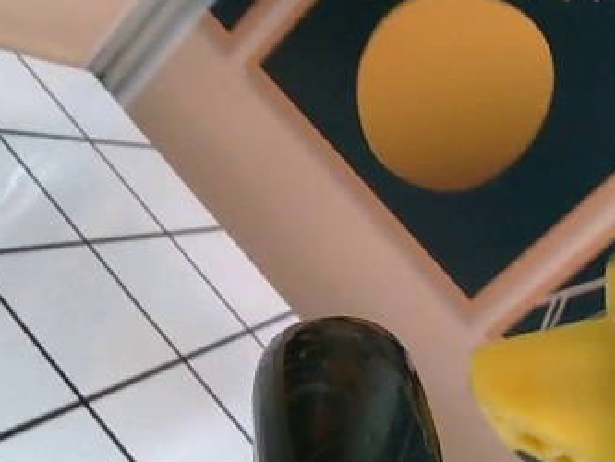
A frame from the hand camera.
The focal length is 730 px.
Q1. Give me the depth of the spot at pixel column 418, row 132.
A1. Roughly 0.683 metres.

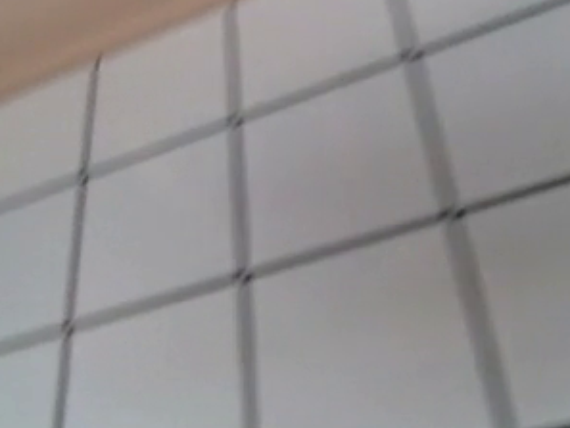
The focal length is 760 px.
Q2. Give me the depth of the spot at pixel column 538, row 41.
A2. Roughly 0.359 metres.

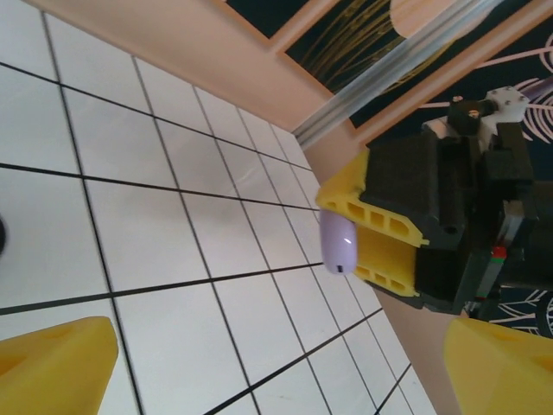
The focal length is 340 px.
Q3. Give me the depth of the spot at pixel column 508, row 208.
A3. Roughly 0.143 metres.

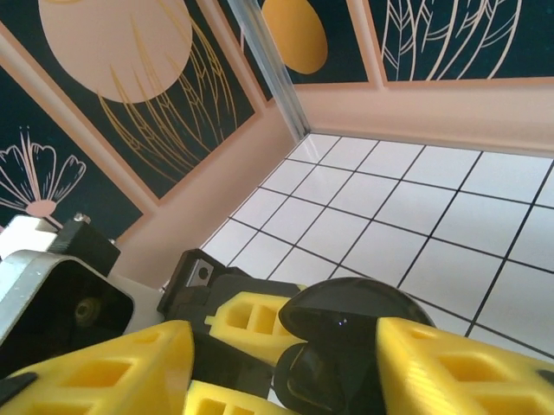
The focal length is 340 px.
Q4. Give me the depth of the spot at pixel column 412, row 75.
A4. Roughly 0.604 metres.

